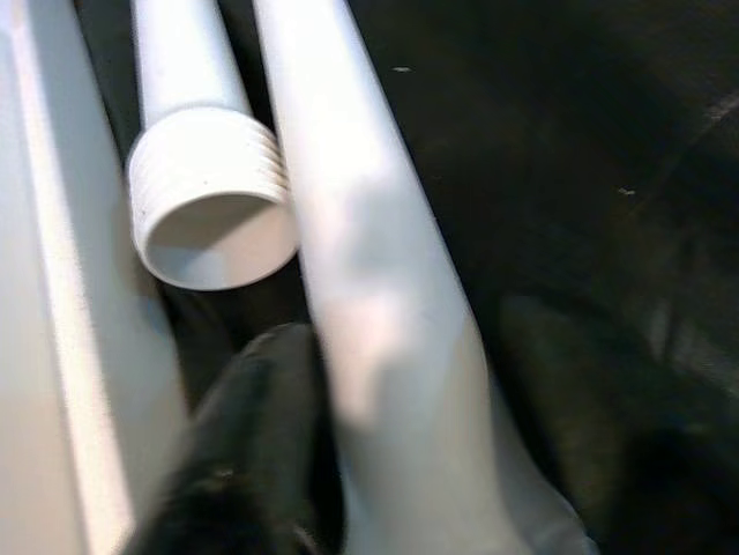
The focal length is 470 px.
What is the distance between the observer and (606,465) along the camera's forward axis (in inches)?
2.54

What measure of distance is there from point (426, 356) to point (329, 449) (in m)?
0.02

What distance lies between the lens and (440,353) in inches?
3.44

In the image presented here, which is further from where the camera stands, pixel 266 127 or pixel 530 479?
pixel 266 127

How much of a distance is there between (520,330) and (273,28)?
109 millimetres

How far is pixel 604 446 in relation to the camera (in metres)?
0.07

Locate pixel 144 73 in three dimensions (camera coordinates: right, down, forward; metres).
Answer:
(-0.067, -0.059, 0.137)

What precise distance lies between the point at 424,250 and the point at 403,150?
0.03m

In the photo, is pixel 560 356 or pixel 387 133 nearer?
pixel 560 356

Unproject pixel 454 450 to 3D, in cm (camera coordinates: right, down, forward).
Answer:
(1.4, 3.1, 8.1)

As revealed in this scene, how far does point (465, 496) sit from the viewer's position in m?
0.08

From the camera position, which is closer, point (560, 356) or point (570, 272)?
point (560, 356)

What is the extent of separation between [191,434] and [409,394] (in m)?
0.04

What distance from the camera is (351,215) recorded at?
10.3cm

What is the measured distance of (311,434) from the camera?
0.07 metres

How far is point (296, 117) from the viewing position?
11.9 centimetres

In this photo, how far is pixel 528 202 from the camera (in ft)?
0.38

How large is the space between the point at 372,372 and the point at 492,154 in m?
0.07

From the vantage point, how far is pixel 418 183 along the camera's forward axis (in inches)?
4.52

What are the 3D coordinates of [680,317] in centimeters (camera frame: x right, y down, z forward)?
(6.3, 0.9, 9.5)
